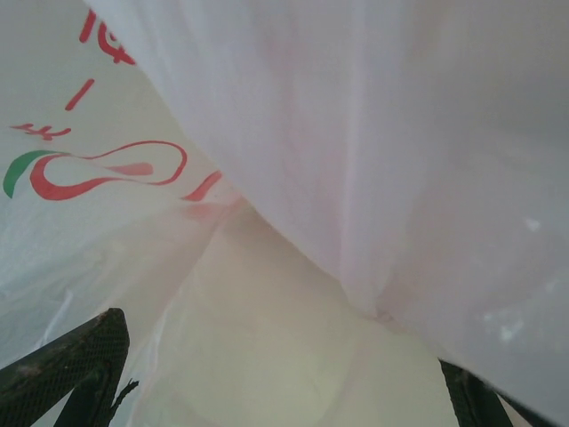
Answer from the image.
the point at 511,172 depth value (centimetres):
24
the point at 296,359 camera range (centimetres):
27
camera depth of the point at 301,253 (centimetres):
29
